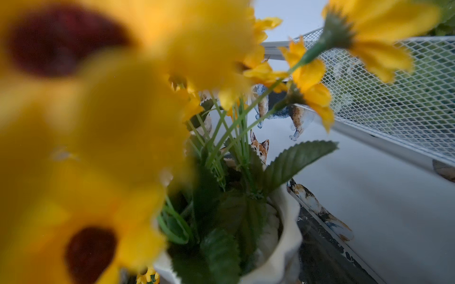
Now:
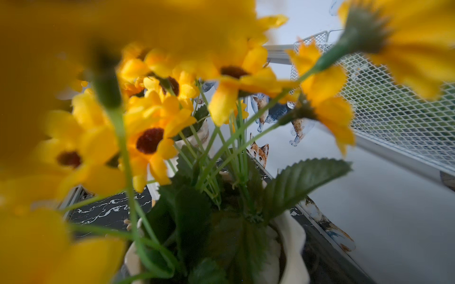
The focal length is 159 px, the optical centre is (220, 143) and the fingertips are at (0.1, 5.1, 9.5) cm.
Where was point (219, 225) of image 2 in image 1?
[225, 202]
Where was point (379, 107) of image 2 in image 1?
[373, 100]
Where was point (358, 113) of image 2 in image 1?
[354, 106]
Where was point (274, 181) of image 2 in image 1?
[273, 163]
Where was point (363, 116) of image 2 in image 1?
[358, 108]
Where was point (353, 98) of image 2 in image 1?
[349, 91]
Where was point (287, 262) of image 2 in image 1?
[284, 229]
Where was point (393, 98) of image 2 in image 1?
[386, 90]
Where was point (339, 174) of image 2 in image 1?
[327, 152]
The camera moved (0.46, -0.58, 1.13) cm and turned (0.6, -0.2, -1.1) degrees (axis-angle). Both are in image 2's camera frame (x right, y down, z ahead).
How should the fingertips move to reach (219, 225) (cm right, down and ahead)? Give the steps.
Same point in image 1: (225, 202)
Lens distortion: small, but non-square pixels can throw off triangulation
Depth: about 10.0 cm
Right of the camera: about -0.1 cm
Down from the camera: about 4.8 cm
Offset = (right, down, depth) - fingertips = (-0.1, 4.8, 10.0) - (0.1, 5.1, 9.5) = (-0.2, -0.3, 0.5) cm
If I closed now, would that point be between the fingertips? maybe
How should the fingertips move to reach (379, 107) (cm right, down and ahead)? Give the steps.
Same point in image 1: (373, 100)
Lens distortion: small
Without the rotation = (373, 100) rotated by (-0.6, 0.2, 1.1) degrees = (374, 105)
Disparity in x = 374 - 379 = -5 px, too small to triangulate
Depth: about 19.6 cm
Right of the camera: about 19.6 cm
Down from the camera: about -4.2 cm
Offset = (right, down, depth) - fingertips = (19.6, -4.2, 19.6) - (0.1, 5.1, 9.5) = (19.5, -9.3, 10.1) cm
If I closed now, would that point be between the fingertips? no
